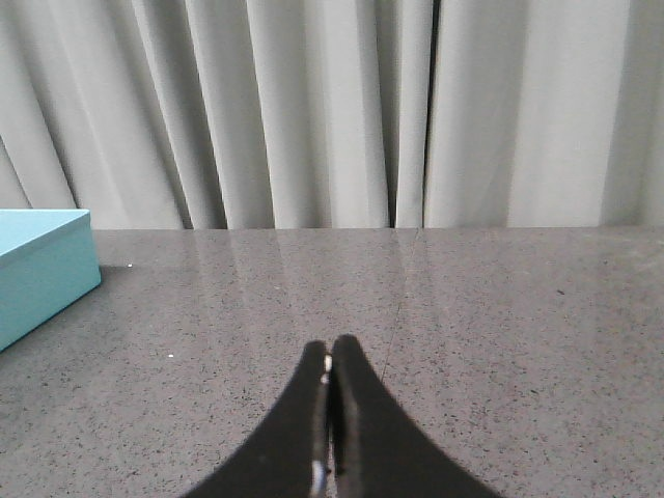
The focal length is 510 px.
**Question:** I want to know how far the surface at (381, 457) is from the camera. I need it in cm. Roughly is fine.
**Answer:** Approx. 7 cm.

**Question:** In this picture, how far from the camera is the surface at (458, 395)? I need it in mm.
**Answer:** Approx. 418 mm.

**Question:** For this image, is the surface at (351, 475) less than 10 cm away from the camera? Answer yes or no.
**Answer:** Yes.

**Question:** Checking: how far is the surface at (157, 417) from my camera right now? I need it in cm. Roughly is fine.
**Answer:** Approx. 43 cm.

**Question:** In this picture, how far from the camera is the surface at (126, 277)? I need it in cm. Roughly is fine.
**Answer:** Approx. 70 cm.

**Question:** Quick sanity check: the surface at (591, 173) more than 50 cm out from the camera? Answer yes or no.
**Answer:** Yes.

